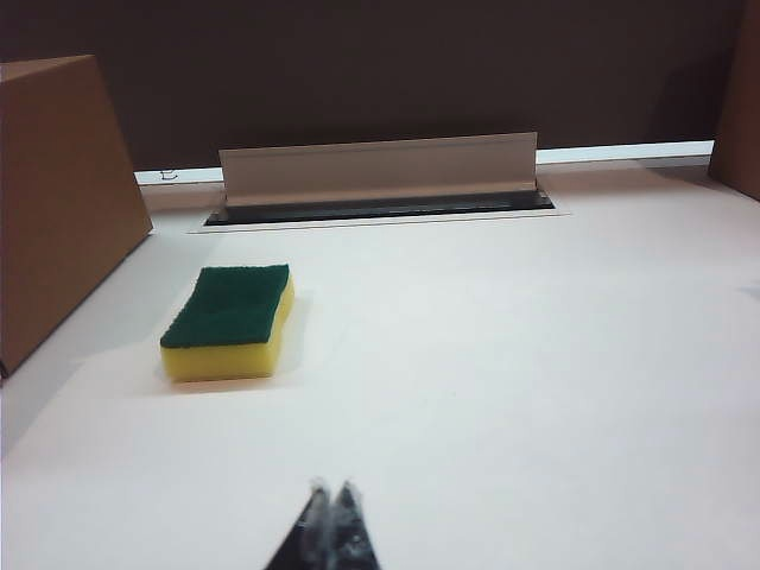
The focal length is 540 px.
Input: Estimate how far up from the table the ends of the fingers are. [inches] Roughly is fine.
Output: 6 in
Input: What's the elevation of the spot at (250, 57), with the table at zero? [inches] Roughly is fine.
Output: 6 in
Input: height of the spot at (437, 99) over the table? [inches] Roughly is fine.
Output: 4 in
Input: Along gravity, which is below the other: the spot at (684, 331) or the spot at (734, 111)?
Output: the spot at (684, 331)
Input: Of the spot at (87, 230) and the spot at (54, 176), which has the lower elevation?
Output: the spot at (87, 230)
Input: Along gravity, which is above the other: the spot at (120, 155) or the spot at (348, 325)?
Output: the spot at (120, 155)
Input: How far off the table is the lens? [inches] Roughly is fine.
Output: 9 in
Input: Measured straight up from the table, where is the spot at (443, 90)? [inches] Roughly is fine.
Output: 4 in
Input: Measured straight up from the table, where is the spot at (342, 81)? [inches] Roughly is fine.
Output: 5 in
